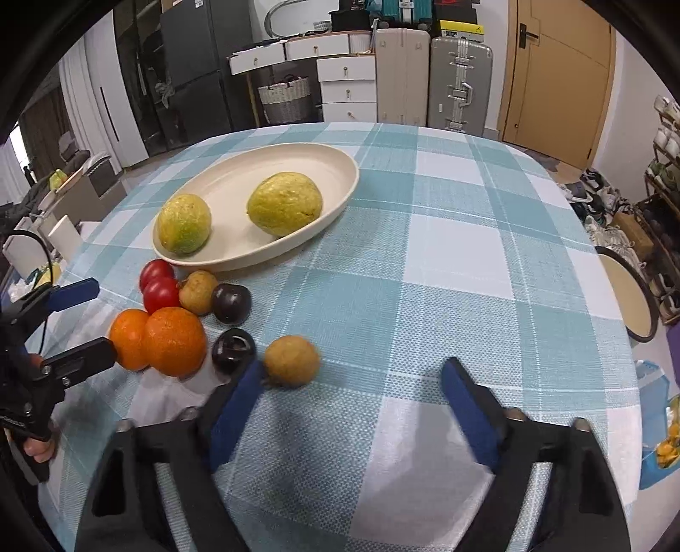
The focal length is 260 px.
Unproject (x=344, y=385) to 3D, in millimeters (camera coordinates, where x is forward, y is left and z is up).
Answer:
(131, 5, -48)

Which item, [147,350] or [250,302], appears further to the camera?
[250,302]

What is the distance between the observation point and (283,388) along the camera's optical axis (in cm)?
13.1

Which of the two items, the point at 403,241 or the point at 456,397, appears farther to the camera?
the point at 403,241

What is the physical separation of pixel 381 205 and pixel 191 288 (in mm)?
171

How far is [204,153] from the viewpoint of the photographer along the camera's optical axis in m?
0.391

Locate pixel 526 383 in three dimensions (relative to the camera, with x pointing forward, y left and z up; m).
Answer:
(0.121, -0.102, -0.052)

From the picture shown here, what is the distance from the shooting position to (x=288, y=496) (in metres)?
0.095

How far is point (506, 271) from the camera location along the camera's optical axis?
17.3cm

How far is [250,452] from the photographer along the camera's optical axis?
0.358 feet

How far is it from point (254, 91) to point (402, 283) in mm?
2095

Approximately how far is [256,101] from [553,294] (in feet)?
7.040

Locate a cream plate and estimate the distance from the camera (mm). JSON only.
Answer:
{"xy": [238, 178], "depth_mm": 271}

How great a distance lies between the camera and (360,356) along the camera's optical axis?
0.464ft

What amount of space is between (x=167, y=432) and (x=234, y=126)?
2.122 meters

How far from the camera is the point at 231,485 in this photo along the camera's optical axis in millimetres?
96

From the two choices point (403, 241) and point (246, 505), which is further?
point (403, 241)

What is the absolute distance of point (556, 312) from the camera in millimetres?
147

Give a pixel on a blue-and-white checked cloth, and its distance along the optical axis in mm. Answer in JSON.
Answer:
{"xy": [446, 237], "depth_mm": 197}
